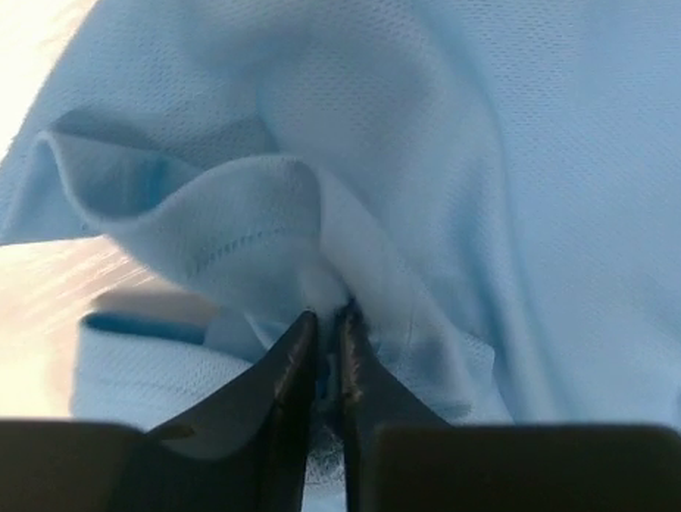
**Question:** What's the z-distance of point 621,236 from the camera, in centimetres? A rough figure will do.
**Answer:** Point 621,236 sits about 19 cm away.

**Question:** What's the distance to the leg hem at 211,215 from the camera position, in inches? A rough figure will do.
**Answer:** Depth: 6 in.

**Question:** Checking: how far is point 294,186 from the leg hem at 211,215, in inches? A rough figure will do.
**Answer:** Best guess: 1 in.

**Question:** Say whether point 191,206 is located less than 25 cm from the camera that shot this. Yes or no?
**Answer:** Yes

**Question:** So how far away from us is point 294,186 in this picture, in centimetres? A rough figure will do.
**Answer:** It's 15 cm away.

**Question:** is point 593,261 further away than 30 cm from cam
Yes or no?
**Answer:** No

